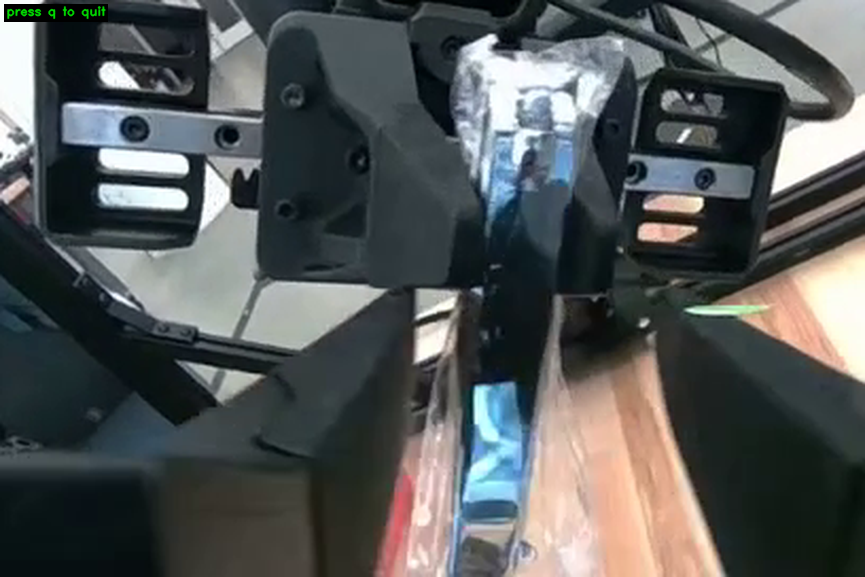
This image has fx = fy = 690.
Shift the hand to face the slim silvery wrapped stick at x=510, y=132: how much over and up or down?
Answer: Left 0.5 cm, up 3.1 cm
